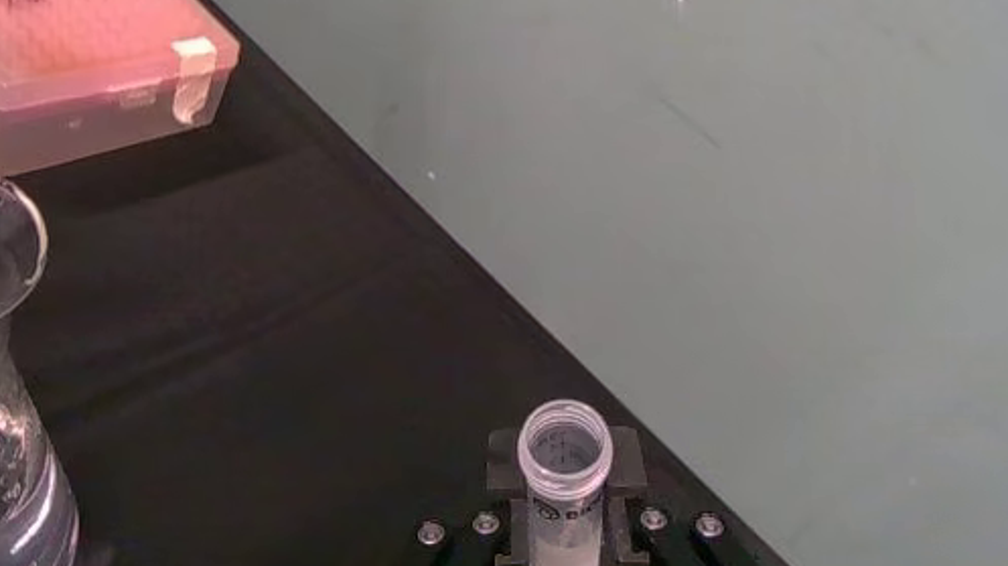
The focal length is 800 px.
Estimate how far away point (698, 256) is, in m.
0.781
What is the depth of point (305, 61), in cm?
100.9
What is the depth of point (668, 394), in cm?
85.9
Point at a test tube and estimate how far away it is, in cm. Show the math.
Location: (564, 443)
Edges: (530, 508), (603, 508)
Size in pixels = 603 - 530 = 73 px
True size ~ 1.3 cm
Depth = focal length * true size / size in pixels = 800 * 1.3 / 73 = 14.2 cm
